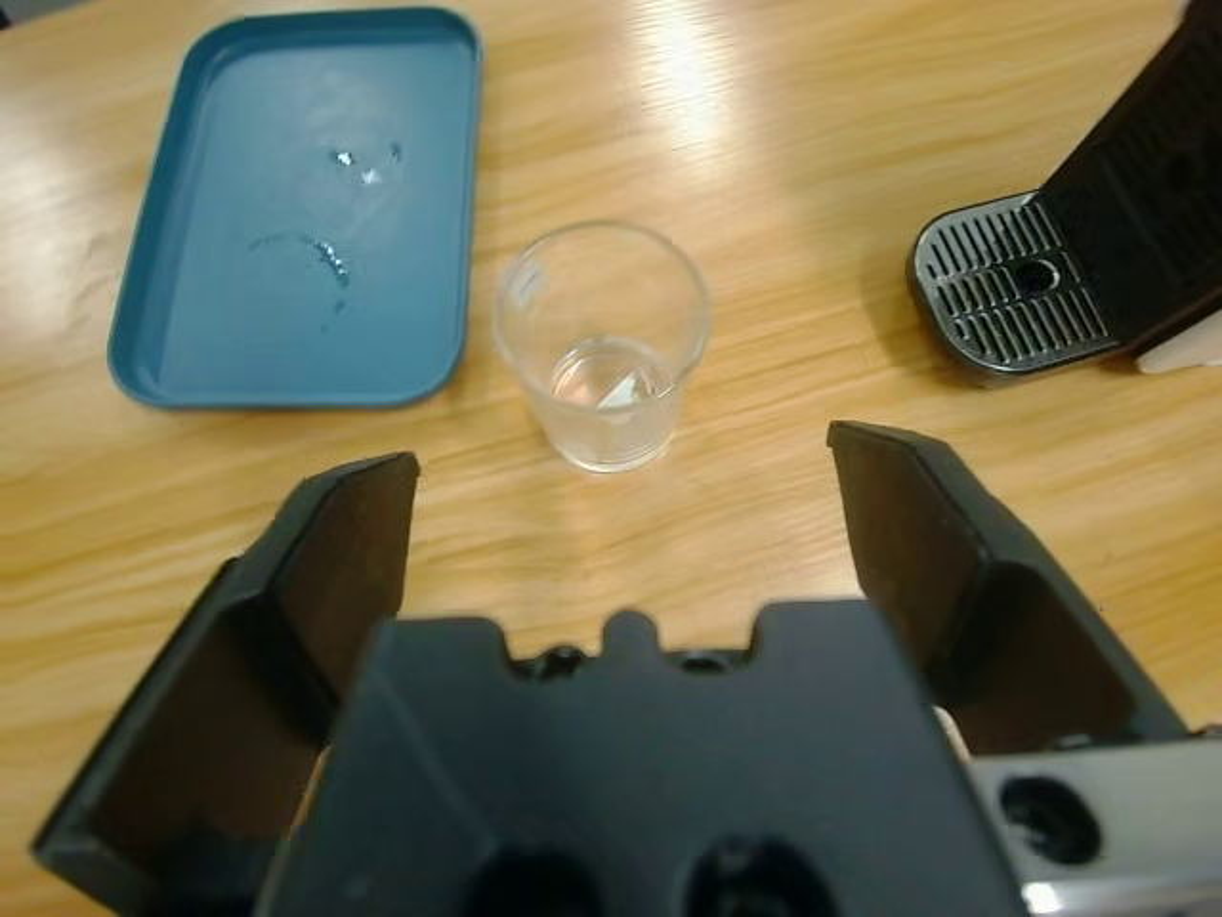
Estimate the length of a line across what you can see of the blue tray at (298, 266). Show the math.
Actual size: about 17.1 cm
Opposite edges: (146, 199), (472, 216)
Size in pixels = sqrt((472 - 146)^2 + (216 - 199)^2) = 326 px
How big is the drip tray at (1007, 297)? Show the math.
Actual size: about 8.4 cm
Opposite edges: (955, 211), (1049, 369)
Size in pixels = sqrt((1049 - 955)^2 + (369 - 211)^2) = 184 px
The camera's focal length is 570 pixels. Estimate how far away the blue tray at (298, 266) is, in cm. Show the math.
Distance = focal length * actual size / size in pixels = 570 * 17.1 / 326 = 29.9 cm
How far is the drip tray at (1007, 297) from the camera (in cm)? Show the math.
Distance = focal length * actual size / size in pixels = 570 * 8.4 / 184 = 26.0 cm
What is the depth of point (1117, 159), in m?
0.220
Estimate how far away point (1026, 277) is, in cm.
25.2
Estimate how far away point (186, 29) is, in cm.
32.7
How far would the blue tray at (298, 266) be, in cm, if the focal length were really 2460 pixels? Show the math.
Distance = focal length * actual size / size in pixels = 2460 * 17.1 / 326 = 129.0 cm
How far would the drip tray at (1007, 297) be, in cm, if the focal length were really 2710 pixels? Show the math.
Distance = focal length * actual size / size in pixels = 2710 * 8.4 / 184 = 123.7 cm
